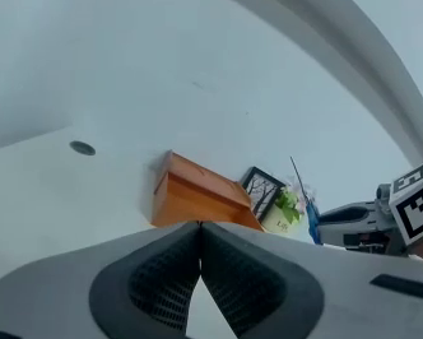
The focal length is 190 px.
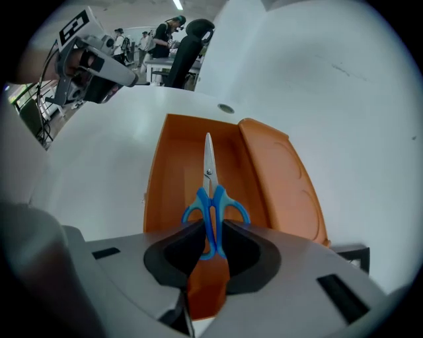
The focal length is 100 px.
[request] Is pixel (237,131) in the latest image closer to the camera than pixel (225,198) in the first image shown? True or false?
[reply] True.
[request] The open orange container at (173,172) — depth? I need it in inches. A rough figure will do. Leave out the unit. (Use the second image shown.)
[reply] 6
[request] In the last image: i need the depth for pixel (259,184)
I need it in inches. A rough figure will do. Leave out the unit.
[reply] 5
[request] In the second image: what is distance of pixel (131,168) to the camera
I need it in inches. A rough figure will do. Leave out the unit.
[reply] 6
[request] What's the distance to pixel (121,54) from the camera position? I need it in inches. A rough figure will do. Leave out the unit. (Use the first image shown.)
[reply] 18
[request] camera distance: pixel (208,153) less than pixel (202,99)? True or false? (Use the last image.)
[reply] True.
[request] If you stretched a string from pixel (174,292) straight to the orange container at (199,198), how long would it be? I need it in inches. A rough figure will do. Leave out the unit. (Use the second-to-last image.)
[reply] 16
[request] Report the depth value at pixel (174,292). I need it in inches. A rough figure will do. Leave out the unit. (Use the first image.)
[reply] 4
